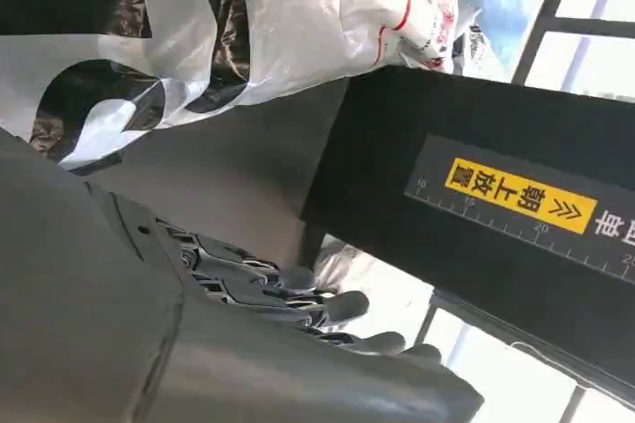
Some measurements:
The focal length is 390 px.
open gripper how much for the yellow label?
2.2 cm
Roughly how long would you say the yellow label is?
9.2 cm
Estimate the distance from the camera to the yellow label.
23.3 cm
